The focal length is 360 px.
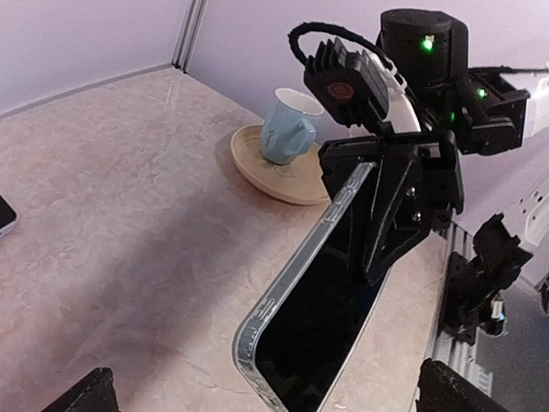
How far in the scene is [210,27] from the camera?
2.518 feet

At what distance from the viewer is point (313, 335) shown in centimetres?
15.5

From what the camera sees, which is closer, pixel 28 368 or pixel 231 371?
pixel 28 368

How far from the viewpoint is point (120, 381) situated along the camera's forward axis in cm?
26.9

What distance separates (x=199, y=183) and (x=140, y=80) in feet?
1.064

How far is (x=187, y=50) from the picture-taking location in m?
0.811

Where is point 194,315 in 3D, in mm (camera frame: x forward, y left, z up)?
(349, 82, -112)

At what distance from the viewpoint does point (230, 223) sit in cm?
46.7

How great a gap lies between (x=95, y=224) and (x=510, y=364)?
63.3 cm

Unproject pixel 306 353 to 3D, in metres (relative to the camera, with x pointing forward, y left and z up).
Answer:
(0.150, -0.015, -0.066)

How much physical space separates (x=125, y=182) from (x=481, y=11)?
646 millimetres

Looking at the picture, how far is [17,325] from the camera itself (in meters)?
0.261

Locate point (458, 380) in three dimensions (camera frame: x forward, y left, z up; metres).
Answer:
(0.077, -0.048, -0.045)

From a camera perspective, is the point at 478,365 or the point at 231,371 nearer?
the point at 231,371

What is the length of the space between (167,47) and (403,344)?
0.776 metres

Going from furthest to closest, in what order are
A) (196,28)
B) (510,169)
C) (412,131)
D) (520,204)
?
(196,28)
(510,169)
(520,204)
(412,131)

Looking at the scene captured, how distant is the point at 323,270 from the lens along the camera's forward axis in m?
0.163

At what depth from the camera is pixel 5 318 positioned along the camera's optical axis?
259 millimetres

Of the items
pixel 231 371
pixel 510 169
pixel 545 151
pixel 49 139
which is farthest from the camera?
pixel 510 169

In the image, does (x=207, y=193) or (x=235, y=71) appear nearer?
(x=207, y=193)

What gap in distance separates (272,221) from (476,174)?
438 mm

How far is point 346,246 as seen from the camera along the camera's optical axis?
0.590 ft

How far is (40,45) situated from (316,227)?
57.4 centimetres
